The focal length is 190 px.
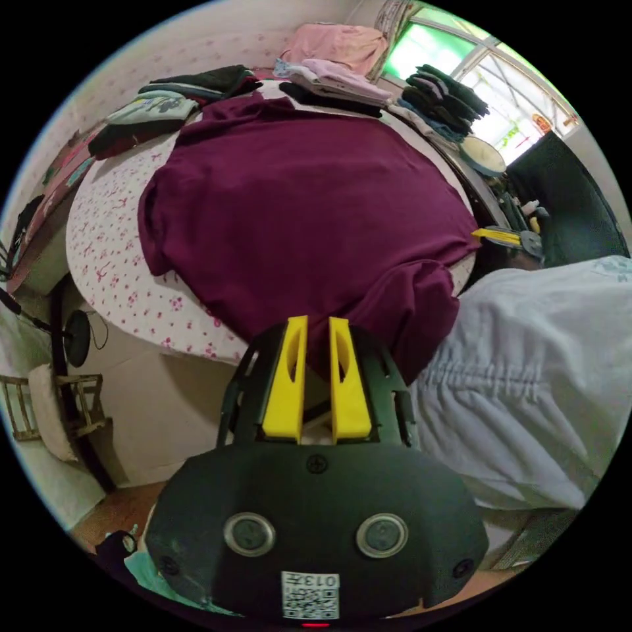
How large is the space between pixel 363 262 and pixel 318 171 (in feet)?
0.65

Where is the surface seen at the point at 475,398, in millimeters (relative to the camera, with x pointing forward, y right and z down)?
(144, 170, 84)

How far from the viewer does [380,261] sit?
10.57 inches

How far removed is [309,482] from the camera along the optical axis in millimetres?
41

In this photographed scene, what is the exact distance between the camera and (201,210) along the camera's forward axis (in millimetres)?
201

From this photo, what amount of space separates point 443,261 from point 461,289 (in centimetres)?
7.9

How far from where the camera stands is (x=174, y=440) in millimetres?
763

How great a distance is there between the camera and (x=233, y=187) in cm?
21.9

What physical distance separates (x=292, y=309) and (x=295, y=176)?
0.23 meters

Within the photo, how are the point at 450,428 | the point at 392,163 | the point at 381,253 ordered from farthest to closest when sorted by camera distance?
1. the point at 392,163
2. the point at 381,253
3. the point at 450,428

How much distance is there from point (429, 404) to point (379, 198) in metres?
0.36

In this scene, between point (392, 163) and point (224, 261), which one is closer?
point (224, 261)

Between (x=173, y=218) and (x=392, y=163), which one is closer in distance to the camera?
(x=173, y=218)

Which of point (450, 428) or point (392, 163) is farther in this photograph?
point (392, 163)

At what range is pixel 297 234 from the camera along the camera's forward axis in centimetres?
24.2

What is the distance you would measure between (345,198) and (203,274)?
0.26 metres

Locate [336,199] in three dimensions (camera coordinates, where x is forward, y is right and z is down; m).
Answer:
(0.273, 0.031, -0.204)

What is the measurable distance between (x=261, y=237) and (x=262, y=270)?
4.8 cm

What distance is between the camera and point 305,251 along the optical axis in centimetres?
24.1

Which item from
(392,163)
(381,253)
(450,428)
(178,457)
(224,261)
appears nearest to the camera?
(450,428)

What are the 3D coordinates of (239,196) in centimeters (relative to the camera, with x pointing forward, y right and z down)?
(22.0, -11.3, -18.0)

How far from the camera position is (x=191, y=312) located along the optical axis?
195 millimetres

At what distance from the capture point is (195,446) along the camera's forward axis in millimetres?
799
